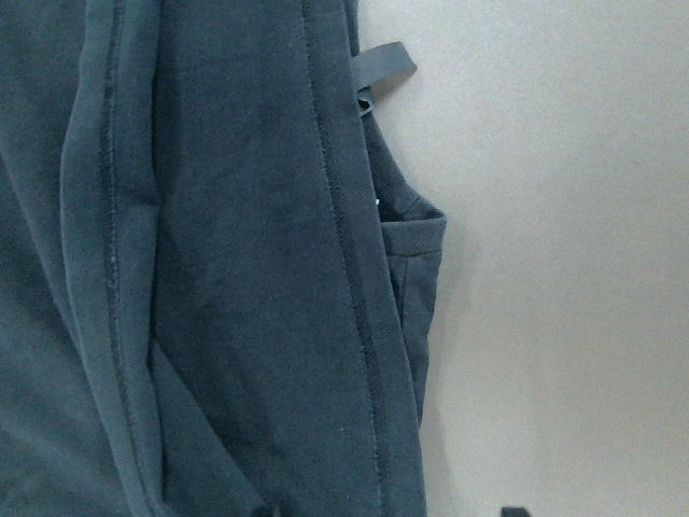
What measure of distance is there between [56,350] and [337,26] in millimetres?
207

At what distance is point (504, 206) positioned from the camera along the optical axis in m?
0.237

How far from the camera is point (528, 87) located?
0.240 meters

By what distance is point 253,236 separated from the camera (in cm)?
23.8

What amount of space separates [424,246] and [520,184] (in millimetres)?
56

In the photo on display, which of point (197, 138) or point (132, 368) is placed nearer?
point (132, 368)

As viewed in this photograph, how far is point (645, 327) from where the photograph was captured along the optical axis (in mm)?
229

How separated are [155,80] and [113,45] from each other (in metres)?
0.023

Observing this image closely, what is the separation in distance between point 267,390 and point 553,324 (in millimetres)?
136

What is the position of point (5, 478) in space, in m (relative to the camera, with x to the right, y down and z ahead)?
(-0.159, 0.104, 0.231)

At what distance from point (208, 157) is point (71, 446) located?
0.150m

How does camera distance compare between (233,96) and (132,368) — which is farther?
(233,96)

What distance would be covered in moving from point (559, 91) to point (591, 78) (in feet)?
0.054

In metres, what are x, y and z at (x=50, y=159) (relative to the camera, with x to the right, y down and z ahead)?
(-0.143, -0.047, 0.240)

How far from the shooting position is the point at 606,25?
240 mm

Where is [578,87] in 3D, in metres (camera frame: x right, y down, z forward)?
(0.112, -0.081, 0.239)

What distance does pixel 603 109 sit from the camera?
0.778 ft

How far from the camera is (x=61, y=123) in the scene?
0.790 feet

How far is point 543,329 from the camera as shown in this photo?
23.2 centimetres

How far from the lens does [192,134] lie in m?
0.247
